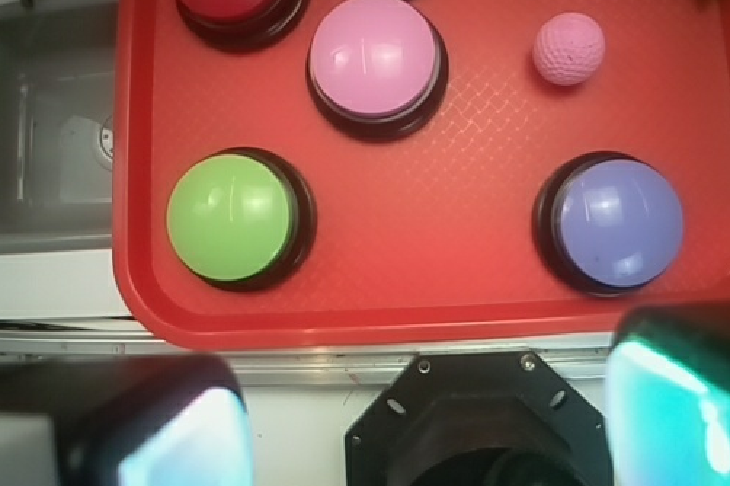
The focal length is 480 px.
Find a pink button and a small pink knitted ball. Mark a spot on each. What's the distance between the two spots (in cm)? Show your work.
Pink button: at (372, 58), depth ≈ 28.5 cm
Small pink knitted ball: at (569, 50), depth ≈ 29.8 cm
Offset across the image ≈ 12.1 cm
Depth offset = 29.8 − 28.5 = 1.3 cm
Straight-line distance = √(offset across the image² + depth offset²) = √(12.1² + 1.3²) = 12.2 cm
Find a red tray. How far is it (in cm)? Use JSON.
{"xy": [457, 280], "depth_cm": 31.0}
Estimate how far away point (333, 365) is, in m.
0.310
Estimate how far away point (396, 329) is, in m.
0.294
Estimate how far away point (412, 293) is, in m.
0.310
